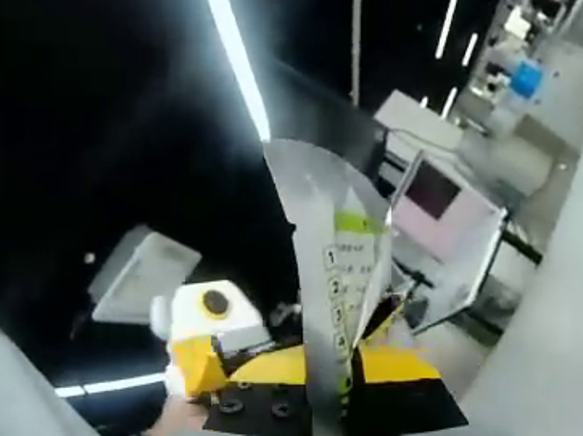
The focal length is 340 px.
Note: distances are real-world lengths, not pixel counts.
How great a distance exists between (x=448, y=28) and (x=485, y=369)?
18.318ft

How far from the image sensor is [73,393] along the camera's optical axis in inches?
109.51

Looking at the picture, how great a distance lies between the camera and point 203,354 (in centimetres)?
23.0

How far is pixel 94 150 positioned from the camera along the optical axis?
6.964ft

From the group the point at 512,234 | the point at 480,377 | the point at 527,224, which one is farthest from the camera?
the point at 527,224

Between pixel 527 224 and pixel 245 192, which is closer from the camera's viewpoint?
pixel 527 224

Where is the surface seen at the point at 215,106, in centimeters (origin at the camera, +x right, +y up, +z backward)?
(-66.0, 92.0, -271.8)

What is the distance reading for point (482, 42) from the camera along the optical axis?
4741mm

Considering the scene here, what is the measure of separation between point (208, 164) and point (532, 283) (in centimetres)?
287.3

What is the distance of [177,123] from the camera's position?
2.552m

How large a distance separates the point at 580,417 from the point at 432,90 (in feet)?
20.438

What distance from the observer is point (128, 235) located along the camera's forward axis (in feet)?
8.640

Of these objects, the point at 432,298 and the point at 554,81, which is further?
the point at 554,81

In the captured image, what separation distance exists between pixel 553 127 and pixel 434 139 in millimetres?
2101

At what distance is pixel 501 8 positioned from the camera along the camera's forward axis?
4.179 meters

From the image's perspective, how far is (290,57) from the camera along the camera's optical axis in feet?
9.580

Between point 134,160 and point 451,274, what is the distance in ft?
7.890

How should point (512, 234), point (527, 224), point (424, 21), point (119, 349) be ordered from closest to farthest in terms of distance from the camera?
point (512, 234), point (527, 224), point (119, 349), point (424, 21)

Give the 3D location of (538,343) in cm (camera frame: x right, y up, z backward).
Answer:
(38.4, -21.1, -41.3)

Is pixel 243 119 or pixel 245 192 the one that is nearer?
pixel 243 119

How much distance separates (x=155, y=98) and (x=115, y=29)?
0.647 metres

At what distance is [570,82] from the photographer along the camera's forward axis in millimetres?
1801

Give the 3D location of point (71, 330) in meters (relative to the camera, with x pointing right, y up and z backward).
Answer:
(-2.198, -1.123, -2.733)
